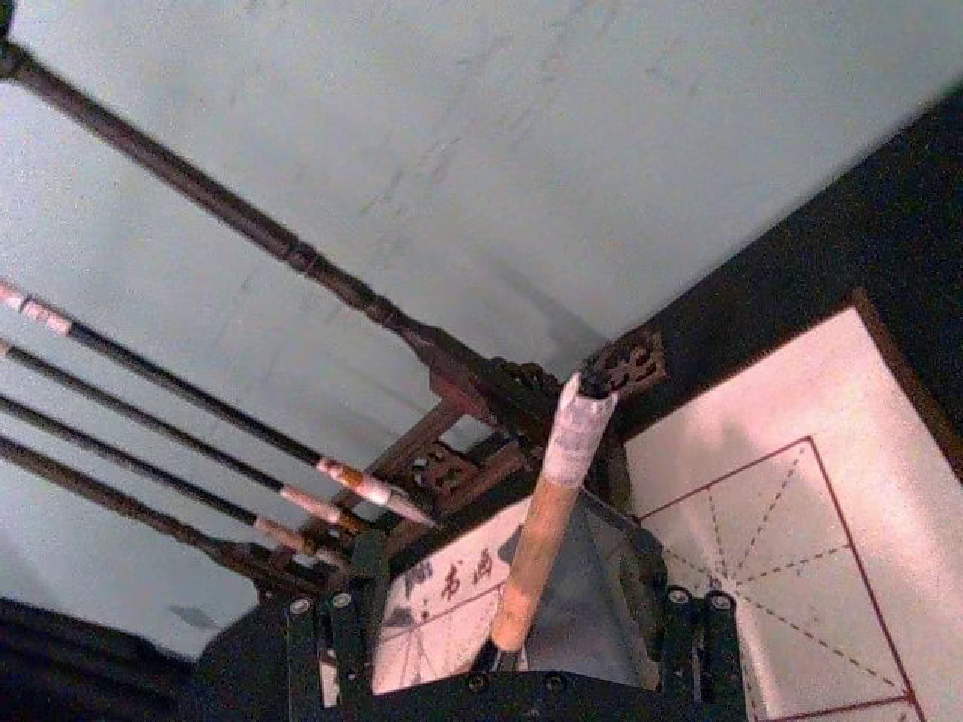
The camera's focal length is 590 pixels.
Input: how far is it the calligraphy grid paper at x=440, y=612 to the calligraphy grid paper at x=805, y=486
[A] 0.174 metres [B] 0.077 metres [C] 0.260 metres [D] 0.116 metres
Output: [C] 0.260 metres
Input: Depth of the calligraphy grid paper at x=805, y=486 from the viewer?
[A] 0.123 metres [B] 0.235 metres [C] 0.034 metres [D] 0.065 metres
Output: [B] 0.235 metres
